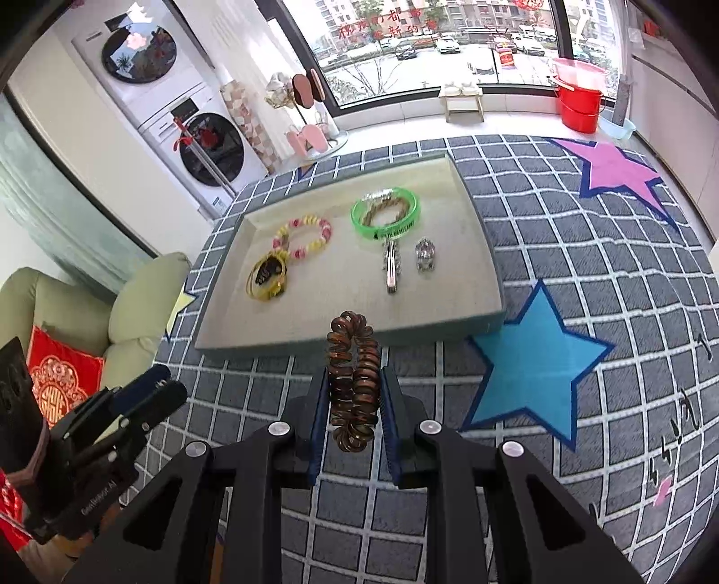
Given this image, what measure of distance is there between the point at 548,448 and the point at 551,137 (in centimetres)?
40.5

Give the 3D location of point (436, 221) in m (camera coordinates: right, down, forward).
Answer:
(0.085, -0.086, 0.263)

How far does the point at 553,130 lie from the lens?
1.053 m

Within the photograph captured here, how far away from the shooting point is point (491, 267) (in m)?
0.190

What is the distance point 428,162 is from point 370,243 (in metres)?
0.122

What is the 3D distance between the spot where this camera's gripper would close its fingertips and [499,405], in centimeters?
11.0

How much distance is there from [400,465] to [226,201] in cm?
170.2

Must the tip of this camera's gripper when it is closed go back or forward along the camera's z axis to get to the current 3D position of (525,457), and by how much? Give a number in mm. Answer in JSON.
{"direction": "back", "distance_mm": 70}

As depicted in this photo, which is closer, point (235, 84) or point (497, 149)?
point (497, 149)

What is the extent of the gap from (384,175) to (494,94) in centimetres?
176.1

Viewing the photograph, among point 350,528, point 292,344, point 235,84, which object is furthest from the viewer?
point 235,84

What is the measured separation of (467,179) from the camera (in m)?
0.283

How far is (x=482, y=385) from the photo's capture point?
0.570ft

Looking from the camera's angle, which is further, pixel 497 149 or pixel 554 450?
pixel 497 149

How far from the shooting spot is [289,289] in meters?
0.284

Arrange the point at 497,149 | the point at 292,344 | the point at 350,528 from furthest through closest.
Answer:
1. the point at 497,149
2. the point at 292,344
3. the point at 350,528

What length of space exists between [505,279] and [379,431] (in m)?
0.158

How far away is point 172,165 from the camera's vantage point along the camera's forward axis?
106.0 centimetres

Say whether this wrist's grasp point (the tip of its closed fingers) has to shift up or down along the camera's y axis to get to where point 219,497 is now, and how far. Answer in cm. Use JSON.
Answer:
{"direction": "down", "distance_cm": 2.1}

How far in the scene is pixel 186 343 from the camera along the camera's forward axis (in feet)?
1.037

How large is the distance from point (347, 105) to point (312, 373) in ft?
6.760

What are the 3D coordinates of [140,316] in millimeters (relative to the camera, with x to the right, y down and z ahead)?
(-546, 26, 560)

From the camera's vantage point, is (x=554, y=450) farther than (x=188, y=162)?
No

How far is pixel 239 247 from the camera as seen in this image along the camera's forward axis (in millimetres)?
348

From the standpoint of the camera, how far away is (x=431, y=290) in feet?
0.740

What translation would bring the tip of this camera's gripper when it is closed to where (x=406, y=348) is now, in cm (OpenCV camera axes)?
(4.1, -0.4, 8.0)

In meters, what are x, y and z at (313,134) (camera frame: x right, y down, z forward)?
(-0.247, -1.105, 1.508)
